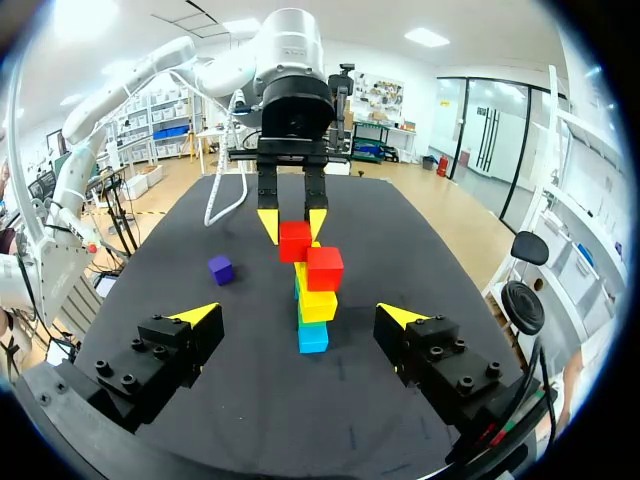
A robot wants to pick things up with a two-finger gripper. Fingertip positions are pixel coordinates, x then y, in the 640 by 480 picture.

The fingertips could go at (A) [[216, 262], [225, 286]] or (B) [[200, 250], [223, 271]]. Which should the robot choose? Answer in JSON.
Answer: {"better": "A", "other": "finger_hits_object"}

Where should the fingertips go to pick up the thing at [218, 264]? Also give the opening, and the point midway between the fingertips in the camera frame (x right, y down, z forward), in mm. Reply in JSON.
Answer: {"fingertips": [[206, 281], [236, 266]], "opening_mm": 54, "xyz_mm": [-132, 63, 306]}

